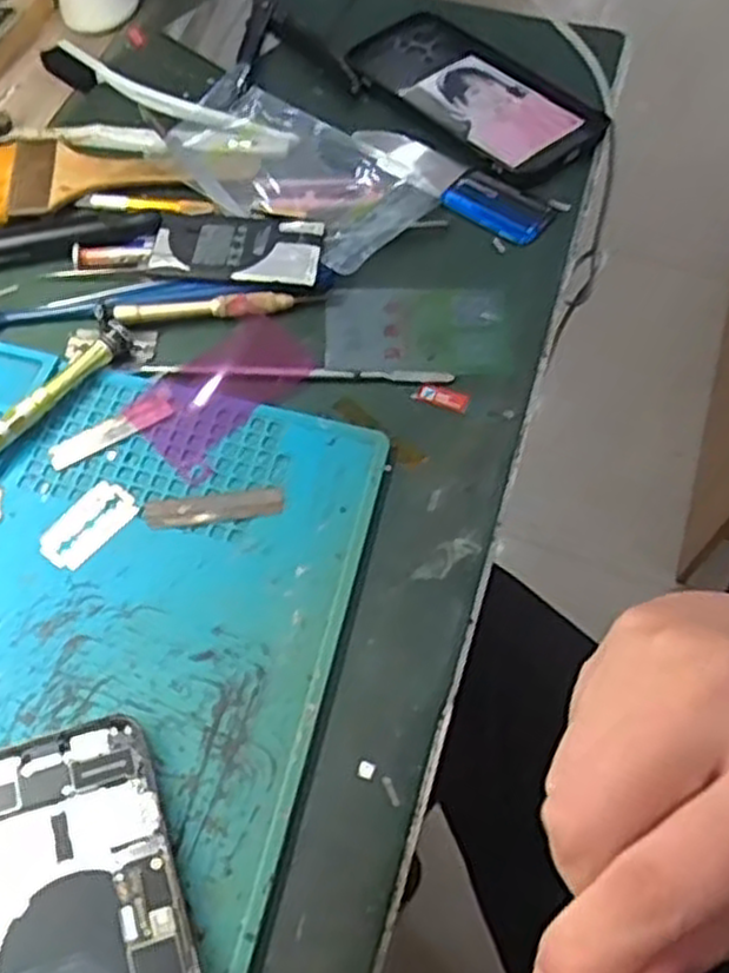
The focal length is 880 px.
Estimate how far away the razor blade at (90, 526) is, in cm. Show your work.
Edge pixels: (47, 560), (126, 490)
True size ≈ 4.4 cm
Apparent size = √((126 - 47)² + (560 - 490)²) = 106 px
Distance from the camera = focal length × true size / apparent size = 880 × 4.4 / 106 = 36.5 cm
